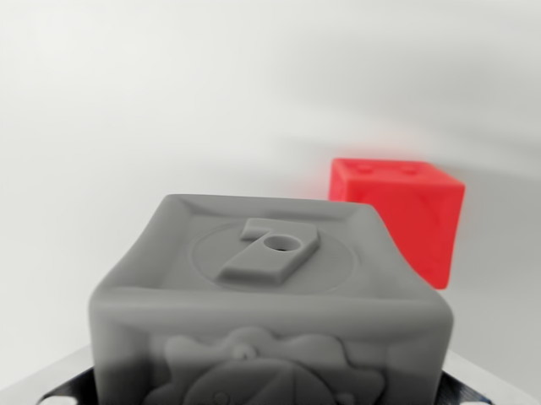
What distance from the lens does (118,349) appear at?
0.232ft

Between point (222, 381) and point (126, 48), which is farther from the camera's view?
point (126, 48)

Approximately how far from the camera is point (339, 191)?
20.9cm

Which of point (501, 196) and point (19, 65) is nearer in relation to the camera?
point (19, 65)

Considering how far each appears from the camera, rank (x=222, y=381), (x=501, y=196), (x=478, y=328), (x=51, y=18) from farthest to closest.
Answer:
(x=478, y=328), (x=501, y=196), (x=51, y=18), (x=222, y=381)

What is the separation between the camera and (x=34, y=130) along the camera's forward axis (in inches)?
9.31

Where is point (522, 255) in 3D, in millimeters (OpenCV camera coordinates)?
(147, 31, 257)

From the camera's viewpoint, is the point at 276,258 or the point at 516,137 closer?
the point at 276,258

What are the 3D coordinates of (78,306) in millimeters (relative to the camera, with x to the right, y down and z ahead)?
(-123, 64, 267)

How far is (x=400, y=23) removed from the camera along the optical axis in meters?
0.220

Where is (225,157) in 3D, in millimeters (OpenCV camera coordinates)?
(-29, -26, 241)

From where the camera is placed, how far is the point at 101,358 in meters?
0.073

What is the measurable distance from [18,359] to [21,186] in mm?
118

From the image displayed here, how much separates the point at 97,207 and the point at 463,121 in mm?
211

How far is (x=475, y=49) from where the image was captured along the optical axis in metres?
0.224

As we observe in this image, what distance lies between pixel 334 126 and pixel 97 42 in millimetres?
132

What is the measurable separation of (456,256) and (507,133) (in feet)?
0.247

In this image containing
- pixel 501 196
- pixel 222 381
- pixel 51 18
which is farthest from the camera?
pixel 501 196

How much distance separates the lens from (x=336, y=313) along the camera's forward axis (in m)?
0.070

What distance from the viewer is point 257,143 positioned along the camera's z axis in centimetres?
23.8

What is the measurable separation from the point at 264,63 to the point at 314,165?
0.202 ft

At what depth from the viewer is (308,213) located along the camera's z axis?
10.6 cm

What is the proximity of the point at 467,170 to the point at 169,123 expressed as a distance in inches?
6.63
